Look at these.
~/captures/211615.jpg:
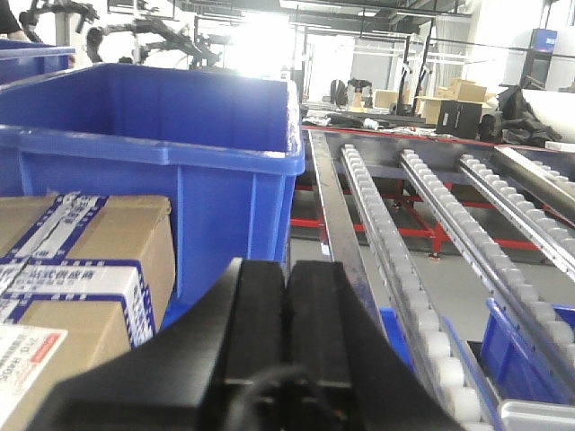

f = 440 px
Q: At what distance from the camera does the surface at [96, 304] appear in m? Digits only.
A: 0.294
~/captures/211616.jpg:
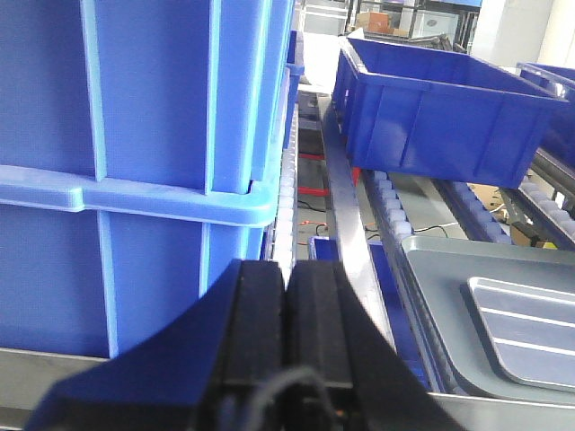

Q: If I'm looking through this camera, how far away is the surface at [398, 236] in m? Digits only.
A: 0.600
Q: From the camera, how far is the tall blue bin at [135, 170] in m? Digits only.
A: 0.279
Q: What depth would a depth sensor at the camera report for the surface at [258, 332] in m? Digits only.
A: 0.086
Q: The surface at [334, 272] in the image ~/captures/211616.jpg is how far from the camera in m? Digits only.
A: 0.106
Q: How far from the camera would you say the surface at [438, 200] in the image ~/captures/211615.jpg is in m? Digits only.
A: 0.834
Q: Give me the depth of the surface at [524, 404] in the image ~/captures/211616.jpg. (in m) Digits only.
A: 0.350
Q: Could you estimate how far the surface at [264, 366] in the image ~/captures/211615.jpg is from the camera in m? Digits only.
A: 0.080
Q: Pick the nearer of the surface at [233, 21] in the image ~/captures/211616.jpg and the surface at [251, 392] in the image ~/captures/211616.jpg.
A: surface at [251, 392] in the image ~/captures/211616.jpg
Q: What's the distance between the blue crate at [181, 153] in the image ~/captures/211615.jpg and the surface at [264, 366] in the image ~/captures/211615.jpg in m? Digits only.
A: 0.312
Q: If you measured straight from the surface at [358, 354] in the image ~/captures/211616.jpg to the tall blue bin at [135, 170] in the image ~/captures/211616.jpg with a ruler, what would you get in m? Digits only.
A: 0.229
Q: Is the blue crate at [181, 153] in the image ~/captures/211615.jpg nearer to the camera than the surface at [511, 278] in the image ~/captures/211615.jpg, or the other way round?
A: blue crate at [181, 153] in the image ~/captures/211615.jpg
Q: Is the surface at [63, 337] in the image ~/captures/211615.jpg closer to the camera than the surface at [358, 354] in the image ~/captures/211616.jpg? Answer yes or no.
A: No
